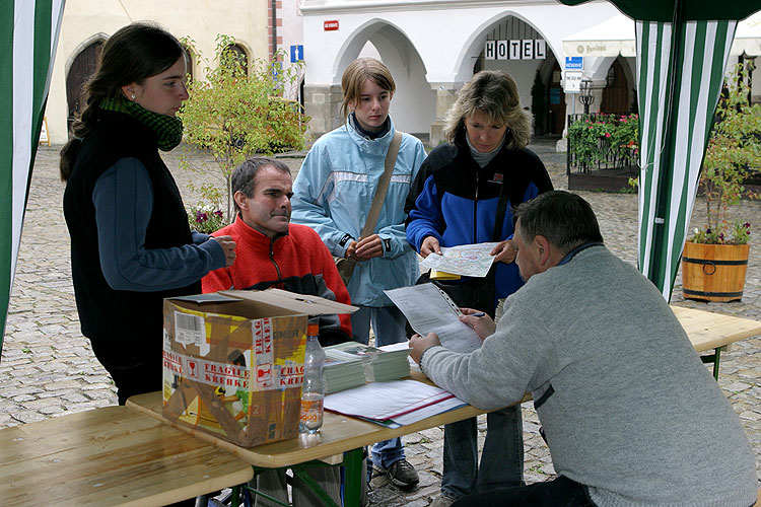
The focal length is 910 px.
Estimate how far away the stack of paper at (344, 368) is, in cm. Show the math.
Edges: (344, 343), (344, 390)
Physical size ≈ 14.8 cm
Size in pixels = 390 - 343 = 47 px
Depth = focal length · physical size / size in pixels = 910 · 14.8 / 47 = 286.6 cm
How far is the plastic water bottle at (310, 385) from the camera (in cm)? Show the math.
Edges: (316, 323), (310, 434)
Physical size ≈ 30.3 cm
Size in pixels = √((316 - 310)² + (434 - 323)²) = 111 px
Depth = focal length · physical size / size in pixels = 910 · 30.3 / 111 = 248.4 cm
